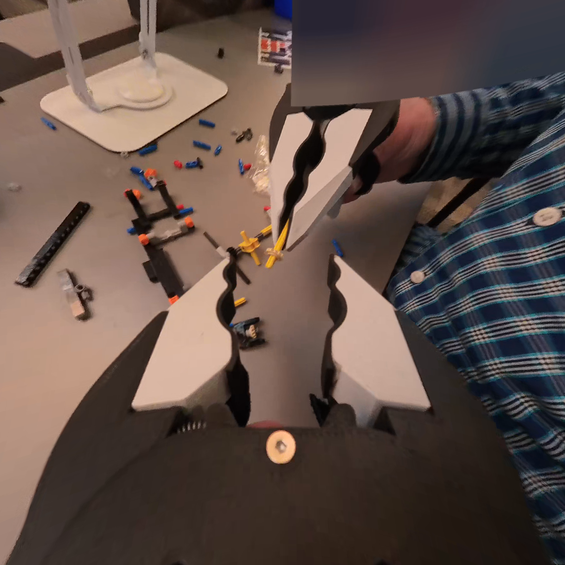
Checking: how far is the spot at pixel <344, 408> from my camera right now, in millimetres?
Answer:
about 59 mm
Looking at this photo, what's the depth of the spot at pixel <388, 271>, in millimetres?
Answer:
about 275 mm
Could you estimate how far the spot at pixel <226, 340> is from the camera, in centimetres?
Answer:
about 7.9 cm
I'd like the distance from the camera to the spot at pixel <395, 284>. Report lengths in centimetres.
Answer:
about 24.1 cm
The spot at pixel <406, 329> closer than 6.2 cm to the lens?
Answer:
no
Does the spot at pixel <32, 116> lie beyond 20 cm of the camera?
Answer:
yes
